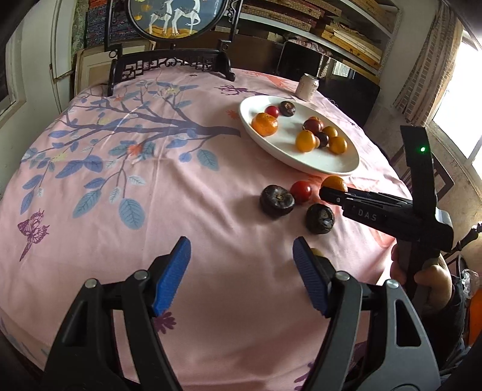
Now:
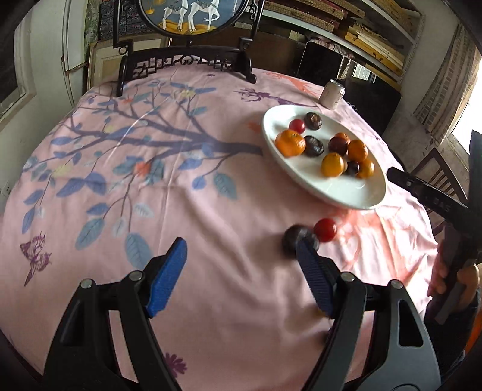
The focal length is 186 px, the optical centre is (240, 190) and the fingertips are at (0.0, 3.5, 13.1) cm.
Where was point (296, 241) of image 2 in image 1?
[272, 197]
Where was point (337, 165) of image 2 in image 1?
[310, 140]
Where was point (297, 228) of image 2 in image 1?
[272, 187]
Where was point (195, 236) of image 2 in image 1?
[182, 197]
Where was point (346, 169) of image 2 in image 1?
[319, 144]
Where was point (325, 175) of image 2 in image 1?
[300, 150]
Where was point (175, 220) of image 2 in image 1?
[164, 186]
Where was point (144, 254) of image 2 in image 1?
[137, 215]
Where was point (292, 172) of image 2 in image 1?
[268, 147]
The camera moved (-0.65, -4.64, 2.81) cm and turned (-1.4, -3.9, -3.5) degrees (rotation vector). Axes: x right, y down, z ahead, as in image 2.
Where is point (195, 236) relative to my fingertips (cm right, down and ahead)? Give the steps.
In image 1: (182, 197)
Lens distortion: small
Without the rotation = (182, 197) rotated by (1.4, 3.9, 3.5) degrees = (195, 189)
Parallax in y = 189 − 236 = -47 px
Pixels from centre = 189 − 190 = -1 px
Depth = (focal length × move down − pixels from centre × move ahead) / parallax = (186 × (-4.64) − (-1) × 2.81) / (-47) = (-863.04 − (-2.81)) / (-47) = -860.23 / (-47) = 18.3 cm
Right of the camera ≈ -4.7 cm
Down from the camera ≈ 4.7 cm
From the fingertips = (right, down, depth) − fingertips = (-4.7, 4.7, 18.3) − (0.0, 3.5, 13.1) = (-4.7, 1.2, 5.2) cm
Between the fingers? no
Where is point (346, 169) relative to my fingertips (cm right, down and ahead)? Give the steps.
In image 1: (319, 144)
Lens distortion: large, but it mostly cancels out here
Without the rotation = (319, 144) rotated by (1.4, 3.9, 3.5) degrees = (338, 143)
Parallax in y = 143 − 169 = -26 px
Pixels from centre = 143 − 190 = -47 px
Depth = (focal length × move down − pixels from centre × move ahead) / parallax = (186 × (-4.64) − (-47) × 2.81) / (-26) = (-863.04 − (-132.07)) / (-26) = -730.97 / (-26) = 28.1 cm
Right of the camera ≈ 18.1 cm
Down from the camera ≈ -3.7 cm
From the fingertips = (right, down, depth) − fingertips = (18.1, -3.7, 28.1) − (0.0, 3.5, 13.1) = (18.1, -7.2, 15.0) cm
Between the fingers? no
